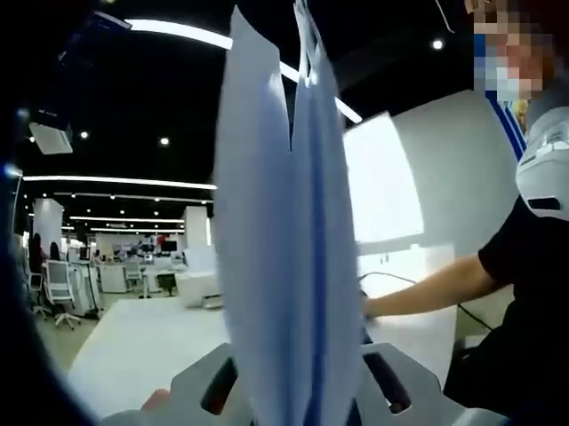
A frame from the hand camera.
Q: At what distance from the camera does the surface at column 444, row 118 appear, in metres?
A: 1.773 metres
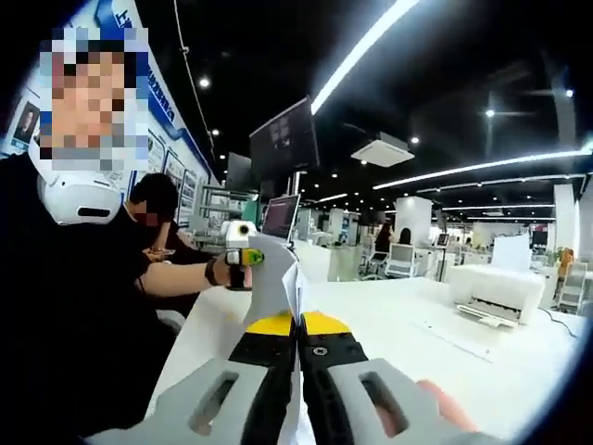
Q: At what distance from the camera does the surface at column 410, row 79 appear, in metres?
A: 1.599 metres
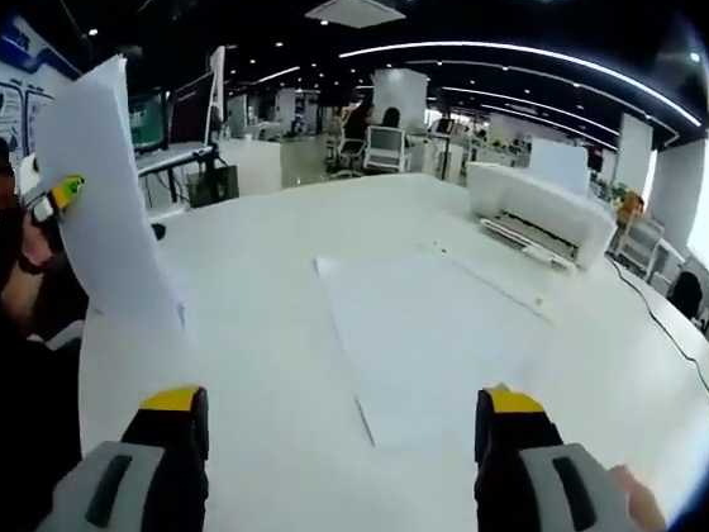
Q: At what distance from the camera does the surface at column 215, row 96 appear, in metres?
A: 2.530 metres
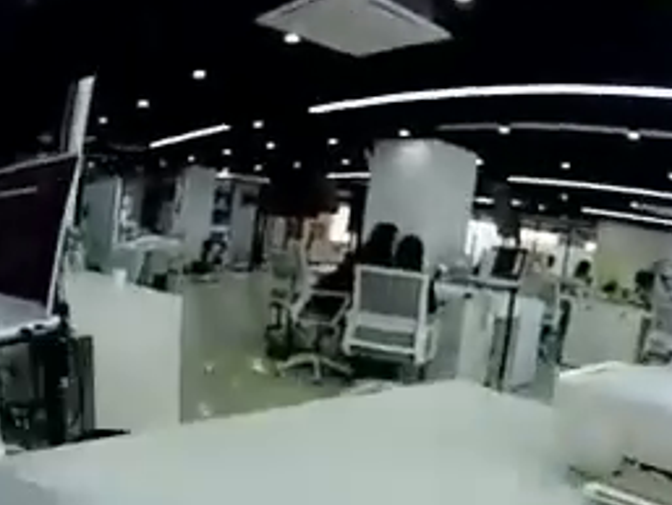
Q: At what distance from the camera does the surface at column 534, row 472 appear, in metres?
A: 0.683 metres
